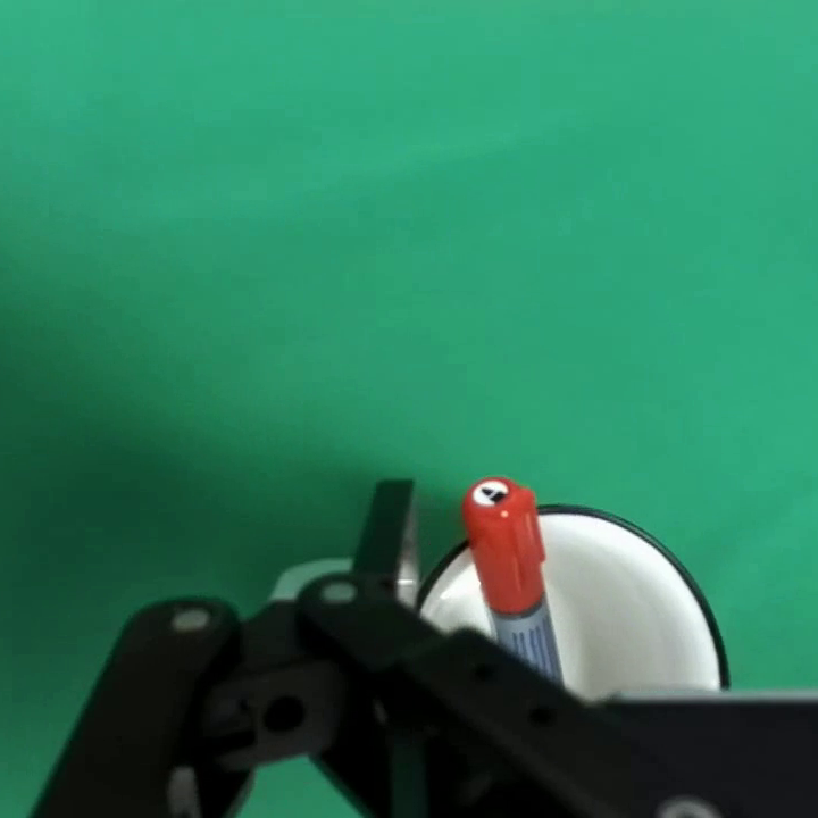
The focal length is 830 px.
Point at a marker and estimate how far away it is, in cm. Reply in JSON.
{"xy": [508, 558], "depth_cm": 21.7}
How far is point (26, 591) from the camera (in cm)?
27.3
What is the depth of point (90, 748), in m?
0.09
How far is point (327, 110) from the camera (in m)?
0.35
